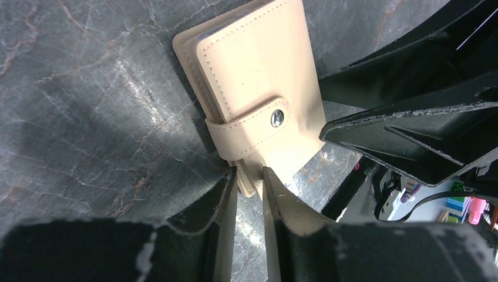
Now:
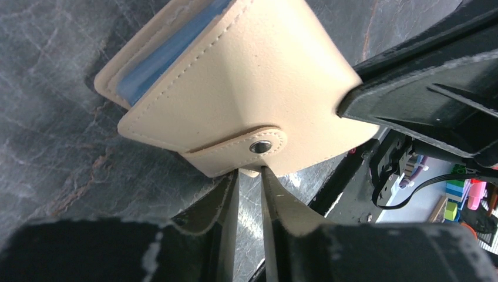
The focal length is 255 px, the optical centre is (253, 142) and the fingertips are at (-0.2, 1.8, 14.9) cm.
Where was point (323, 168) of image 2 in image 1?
[329, 185]
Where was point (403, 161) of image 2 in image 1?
[405, 177]
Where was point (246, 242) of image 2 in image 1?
[258, 253]
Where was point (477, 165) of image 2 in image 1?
[474, 184]
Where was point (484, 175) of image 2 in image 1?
[481, 194]
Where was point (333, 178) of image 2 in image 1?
[338, 194]
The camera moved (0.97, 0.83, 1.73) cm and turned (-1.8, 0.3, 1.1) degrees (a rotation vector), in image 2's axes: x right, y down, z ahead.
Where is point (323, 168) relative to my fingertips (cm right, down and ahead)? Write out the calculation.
Same point in image 1: (329, 185)
Lens distortion: small
Corrected for the turn = (329, 185) rotated by (1.8, -0.3, -1.1) degrees = (328, 175)
Disparity in y = 175 - 168 = 7 px, too small to triangulate
Depth by eye ≈ 22.0 cm
Right of the camera = (x - centre x) * depth / focal length = (323 - 253) * 22.0 / 255 = 6.0 cm
Down from the camera = (y - centre y) * depth / focal length = (168 - 142) * 22.0 / 255 = 2.2 cm
Offset = (right, down, depth) - fingertips = (6.0, 2.2, 22.0) - (-0.2, 1.8, 14.9) = (6.2, 0.4, 7.1) cm
Between the fingers? no
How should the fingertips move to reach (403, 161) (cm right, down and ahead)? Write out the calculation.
Same point in image 1: (405, 177)
Lens distortion: small
Corrected for the turn = (405, 177) rotated by (1.8, -0.3, -1.1) degrees = (403, 166)
Disparity in y = 166 - 161 = 5 px, too small to triangulate
Depth by eye ≈ 32.4 cm
Right of the camera ≈ 19.3 cm
Down from the camera ≈ 2.4 cm
Offset = (right, down, depth) - fingertips = (19.3, 2.4, 32.4) - (-0.2, 1.8, 14.9) = (19.5, 0.6, 17.5) cm
Between the fingers? no
